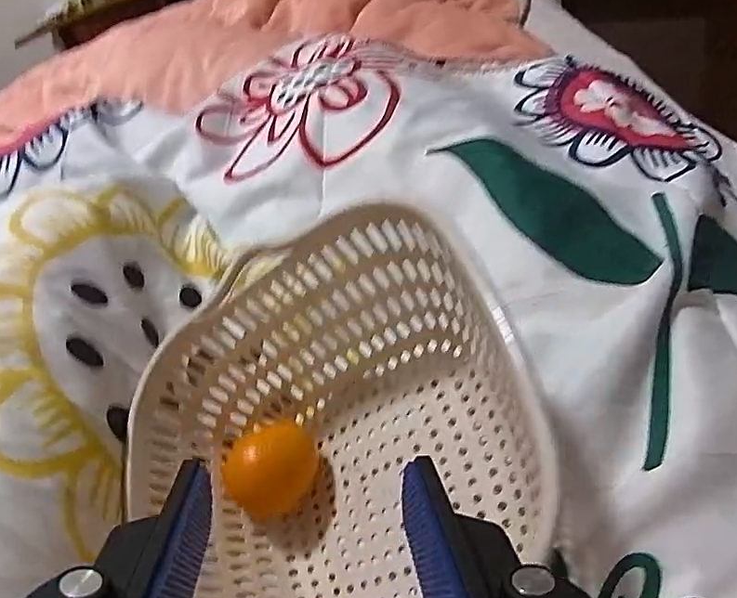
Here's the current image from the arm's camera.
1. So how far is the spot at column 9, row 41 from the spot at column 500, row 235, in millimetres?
3147 millimetres.
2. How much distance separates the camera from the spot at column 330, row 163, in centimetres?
36.6 centimetres.
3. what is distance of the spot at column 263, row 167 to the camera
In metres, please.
0.387 metres.
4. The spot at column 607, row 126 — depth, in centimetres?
39.2 centimetres.
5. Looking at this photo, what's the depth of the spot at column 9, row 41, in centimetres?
236.7 centimetres.
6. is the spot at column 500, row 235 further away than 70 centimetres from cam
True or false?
False.
